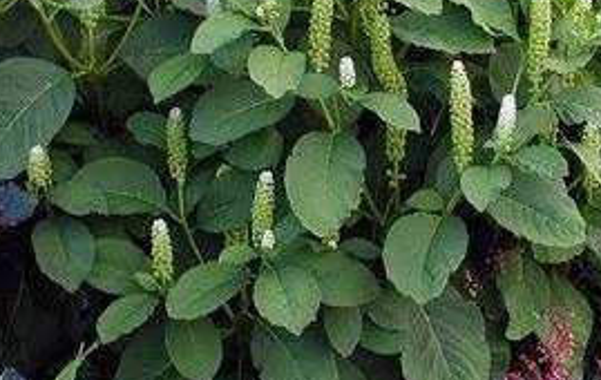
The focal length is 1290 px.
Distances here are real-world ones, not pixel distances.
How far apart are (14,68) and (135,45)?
0.80 ft

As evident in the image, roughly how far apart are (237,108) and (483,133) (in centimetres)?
57

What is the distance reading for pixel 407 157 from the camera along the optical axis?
295 centimetres

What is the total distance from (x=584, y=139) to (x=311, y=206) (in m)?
0.74

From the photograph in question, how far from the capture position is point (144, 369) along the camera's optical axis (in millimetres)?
2708

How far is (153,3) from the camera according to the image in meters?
2.91

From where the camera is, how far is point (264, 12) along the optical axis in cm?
249

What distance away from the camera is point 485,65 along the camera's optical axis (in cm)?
296

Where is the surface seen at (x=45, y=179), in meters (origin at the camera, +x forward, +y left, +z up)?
(2.64, 0.50, 0.02)

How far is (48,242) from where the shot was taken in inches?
104

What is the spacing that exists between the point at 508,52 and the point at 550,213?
17.7 inches

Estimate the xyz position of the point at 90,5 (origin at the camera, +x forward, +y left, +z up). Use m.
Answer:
(2.55, 0.41, 0.36)

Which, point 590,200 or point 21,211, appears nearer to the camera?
point 21,211

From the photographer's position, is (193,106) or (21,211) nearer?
(21,211)

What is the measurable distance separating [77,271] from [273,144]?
0.46 metres

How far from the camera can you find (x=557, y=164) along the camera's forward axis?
2.50 metres

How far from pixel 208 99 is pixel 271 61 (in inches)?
9.3

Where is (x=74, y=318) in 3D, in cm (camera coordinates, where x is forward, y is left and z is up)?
(284, 48, -27)

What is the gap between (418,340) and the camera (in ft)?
8.89

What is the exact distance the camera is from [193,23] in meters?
2.73
